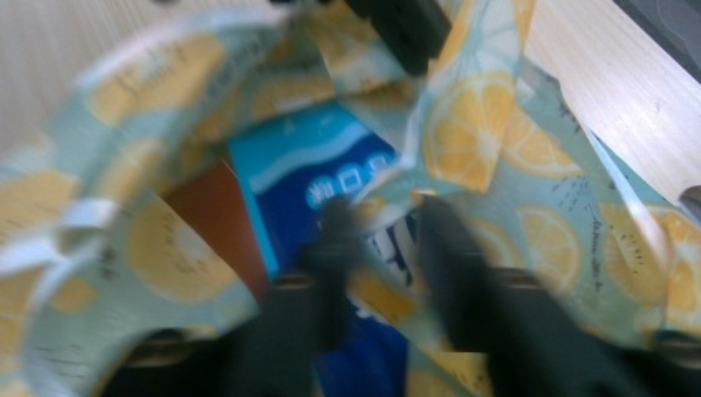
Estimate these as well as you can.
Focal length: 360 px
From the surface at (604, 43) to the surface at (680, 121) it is 0.085 meters.
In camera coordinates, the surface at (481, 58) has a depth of 0.147 meters.
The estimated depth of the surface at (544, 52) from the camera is 0.290 meters.
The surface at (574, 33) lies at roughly 0.300 meters from the camera.
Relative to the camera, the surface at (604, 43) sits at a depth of 0.298 meters.
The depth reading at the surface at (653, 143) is 0.266 meters.
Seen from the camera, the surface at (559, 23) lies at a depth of 0.303 meters.
